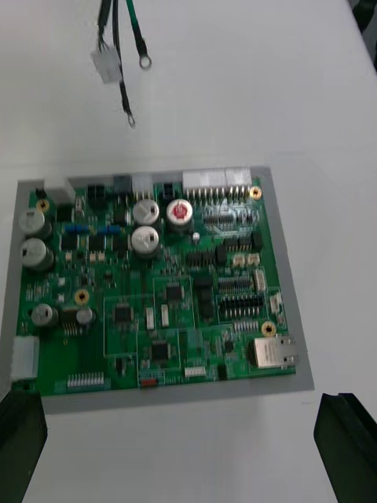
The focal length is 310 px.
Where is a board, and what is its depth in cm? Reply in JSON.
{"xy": [214, 295], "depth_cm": 20.0}
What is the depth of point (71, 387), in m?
0.182
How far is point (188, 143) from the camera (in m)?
0.420
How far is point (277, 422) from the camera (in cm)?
30.6
